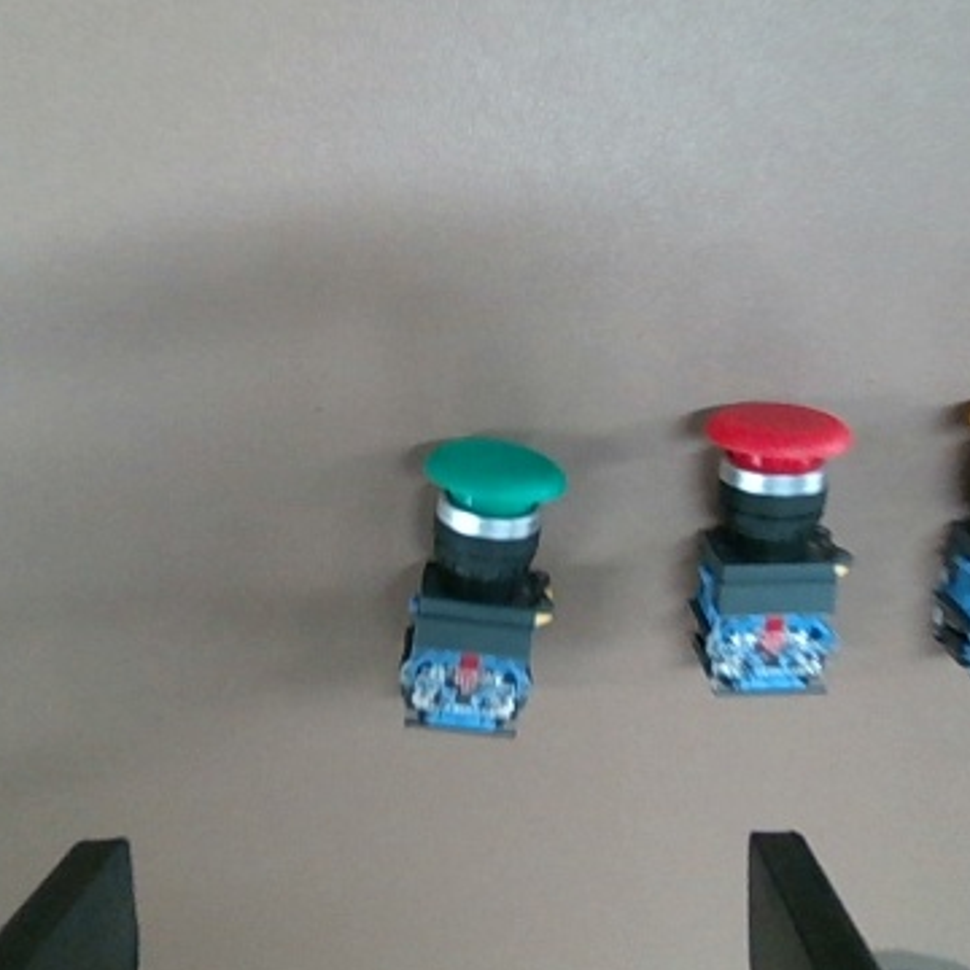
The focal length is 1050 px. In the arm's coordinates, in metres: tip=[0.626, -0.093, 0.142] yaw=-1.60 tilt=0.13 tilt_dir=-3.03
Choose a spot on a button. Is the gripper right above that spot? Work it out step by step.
Button: at (489, 594)
Spot straight below the gripper: (456, 585)
Gap right in the picture ≈ 0.009 m
Gap up in the picture ≈ -0.003 m
Picture right, in the arm's axes = (cos(yaw), sin(yaw)) = (cos(-1.60), sin(-1.60)) = (-0.029, -1.000)
Picture up, in the arm's axes = (-sin(yaw), cos(yaw)) = (1.000, -0.029)
Move = gap right × picture right + gap up × picture up = 0.009 × (-0.029, -1.000) + (-0.003) × (1.000, -0.029) = (-0.003, -0.009) m
New position = tip + move = (0.626, -0.093) + (-0.003, -0.009) = (0.623, -0.102) m
Length of the move = √((-0.003)² + (-0.009)²) = 0.009 m
Lined up (within 0.02 m)? 0.009 < 0.02, so yes
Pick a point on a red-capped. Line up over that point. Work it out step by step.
Red-capped: at (771, 553)
Spot straight below the gripper: (456, 585)
Gap right in the picture ≈ 0.086 m
Gap up in the picture ≈ 0.007 m
Picture right, in the arm's axes = (cos(yaw), sin(yaw)) = (cos(-1.60), sin(-1.60)) = (-0.029, -1.000)
Picture up, in the arm's axes = (-sin(yaw), cos(yaw)) = (1.000, -0.029)
Move = gap right × picture right + gap up × picture up = 0.086 × (-0.029, -1.000) + 0.007 × (1.000, -0.029) = (0.005, -0.086) m
New position = tip + move = (0.626, -0.093) + (0.005, -0.086) = (0.631, -0.179) m
Length of the move = √(0.005² + (-0.086)²) = 0.086 m
Lined up to begin with (within 0.02 m)? 0.086 ≥ 0.02, so no
